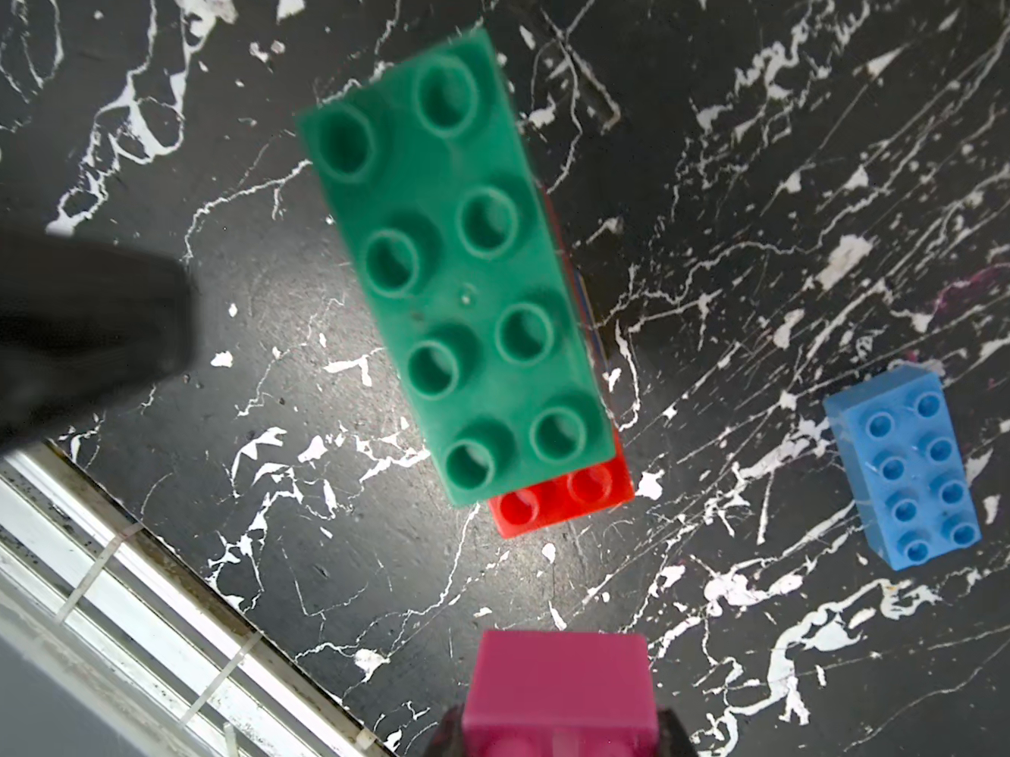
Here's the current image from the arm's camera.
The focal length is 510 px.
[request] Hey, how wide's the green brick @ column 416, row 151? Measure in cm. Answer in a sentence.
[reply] The green brick @ column 416, row 151 is roughly 3.1 centimeters across.
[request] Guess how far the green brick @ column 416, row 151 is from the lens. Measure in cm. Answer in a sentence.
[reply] The distance between the lens and the green brick @ column 416, row 151 is 7.5 centimeters.
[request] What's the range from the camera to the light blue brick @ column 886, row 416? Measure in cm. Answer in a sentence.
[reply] From the lens, the light blue brick @ column 886, row 416 is about 17.3 centimeters away.
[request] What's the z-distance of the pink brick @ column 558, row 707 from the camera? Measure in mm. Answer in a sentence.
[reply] The depth of the pink brick @ column 558, row 707 is 82 millimeters.
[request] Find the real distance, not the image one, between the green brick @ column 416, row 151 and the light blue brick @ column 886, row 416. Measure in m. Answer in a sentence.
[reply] The green brick @ column 416, row 151 and the light blue brick @ column 886, row 416 are 0.167 meters apart.
